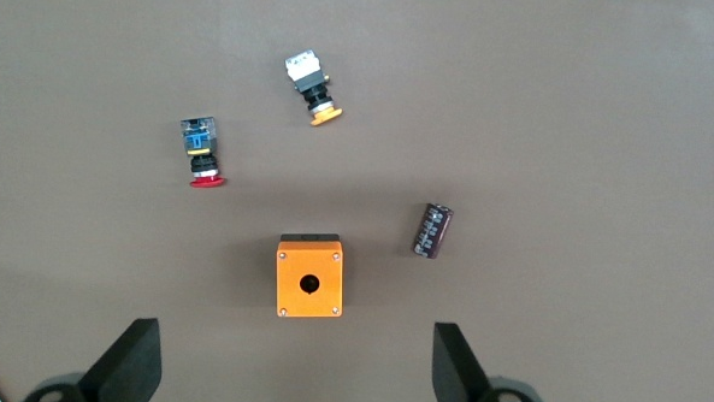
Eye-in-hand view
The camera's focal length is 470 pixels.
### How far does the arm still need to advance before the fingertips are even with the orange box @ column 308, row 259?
13.4 inches

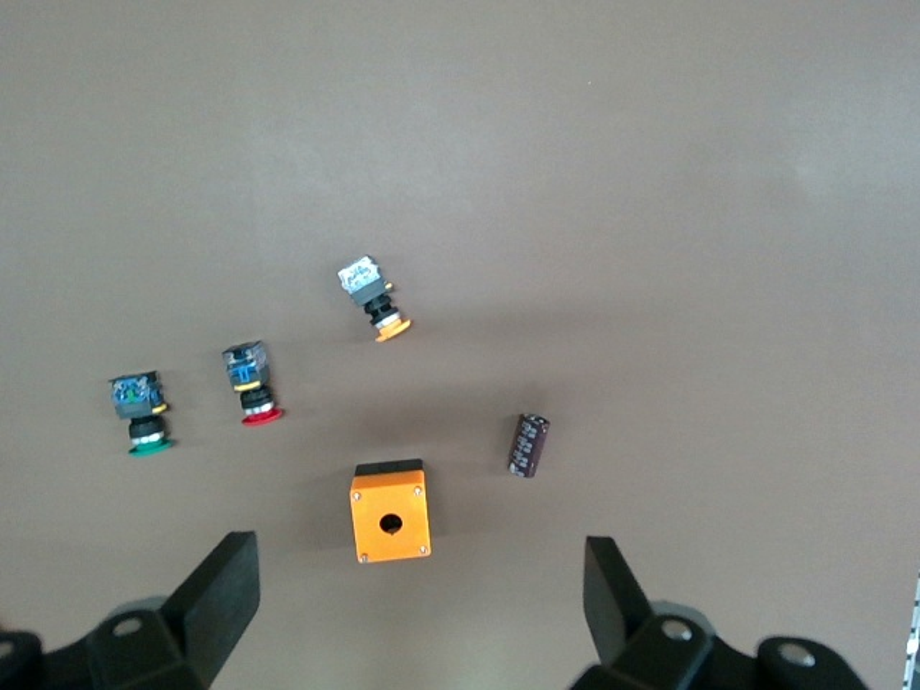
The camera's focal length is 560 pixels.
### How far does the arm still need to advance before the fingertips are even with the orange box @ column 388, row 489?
14.1 inches

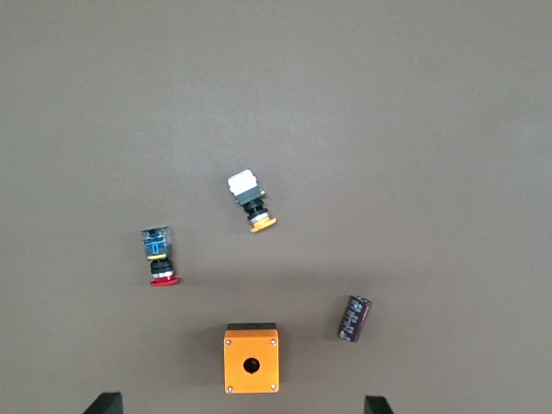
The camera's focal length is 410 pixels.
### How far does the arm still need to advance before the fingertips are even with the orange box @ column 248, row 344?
14.4 inches

